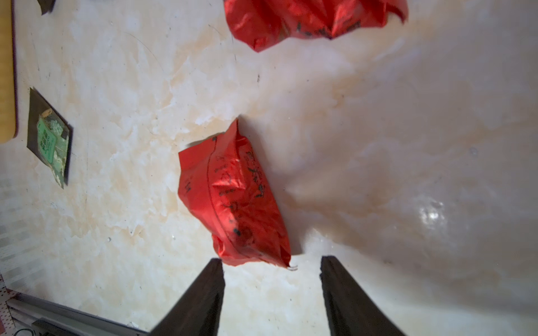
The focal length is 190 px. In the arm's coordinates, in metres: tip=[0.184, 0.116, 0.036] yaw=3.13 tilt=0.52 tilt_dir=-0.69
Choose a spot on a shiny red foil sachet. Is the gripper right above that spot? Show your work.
Shiny red foil sachet: pixel (232, 198)
Where the gripper would land: (278, 260)
Gap right in the picture ≈ -0.022 m
Gap up in the picture ≈ 0.034 m
Picture right, in the arm's axes = (cos(yaw), sin(yaw)) = (cos(3.13), sin(3.13)) = (-1.000, 0.012)
Picture up, in the arm's axes = (-sin(yaw), cos(yaw)) = (-0.012, -1.000)
Move = gap right · picture right + gap up · picture up = -0.022 · (-1.000, 0.012) + 0.034 · (-0.012, -1.000) = (0.022, -0.034) m
New position = tip + move = (0.184, 0.116) + (0.022, -0.034) = (0.206, 0.082) m
Distance to move = √(0.022² + (-0.034)²) = 0.040 m
Lined up (within 0.02 m)? 0.040 ≥ 0.02, so no
